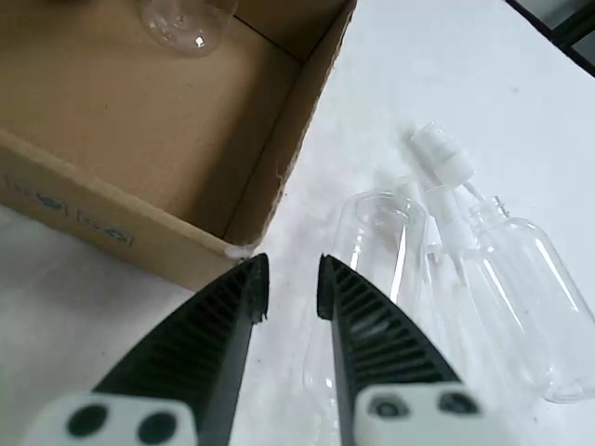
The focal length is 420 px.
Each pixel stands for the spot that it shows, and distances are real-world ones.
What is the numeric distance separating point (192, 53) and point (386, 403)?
0.693 feet

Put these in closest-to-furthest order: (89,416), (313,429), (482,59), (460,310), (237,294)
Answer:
1. (89,416)
2. (237,294)
3. (313,429)
4. (460,310)
5. (482,59)

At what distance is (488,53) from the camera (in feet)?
1.20

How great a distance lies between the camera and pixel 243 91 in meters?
0.24

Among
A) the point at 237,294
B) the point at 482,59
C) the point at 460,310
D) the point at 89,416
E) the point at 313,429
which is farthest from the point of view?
the point at 482,59

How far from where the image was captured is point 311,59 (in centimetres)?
24.2

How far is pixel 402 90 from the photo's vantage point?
11.46 inches

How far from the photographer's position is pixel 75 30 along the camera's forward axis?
0.672 ft

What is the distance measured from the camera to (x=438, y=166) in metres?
0.27

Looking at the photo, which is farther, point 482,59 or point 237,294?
point 482,59

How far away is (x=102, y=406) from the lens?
2.83 inches

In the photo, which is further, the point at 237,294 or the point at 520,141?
the point at 520,141

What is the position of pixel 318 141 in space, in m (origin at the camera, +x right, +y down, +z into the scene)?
(0.008, -0.047, 0.243)

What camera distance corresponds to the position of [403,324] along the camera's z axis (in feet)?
0.35

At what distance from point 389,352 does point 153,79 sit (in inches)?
7.22

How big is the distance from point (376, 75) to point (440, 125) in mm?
58

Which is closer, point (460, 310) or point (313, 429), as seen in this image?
point (313, 429)

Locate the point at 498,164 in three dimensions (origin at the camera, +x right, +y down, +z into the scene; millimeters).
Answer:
(142, -43, 309)

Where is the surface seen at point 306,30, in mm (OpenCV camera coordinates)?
(1, -112, 243)

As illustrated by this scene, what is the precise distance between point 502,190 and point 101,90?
0.26 m

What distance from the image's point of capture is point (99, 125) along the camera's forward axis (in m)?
0.19

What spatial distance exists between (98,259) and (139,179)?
4.1 cm

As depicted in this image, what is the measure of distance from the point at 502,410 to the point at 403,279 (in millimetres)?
91
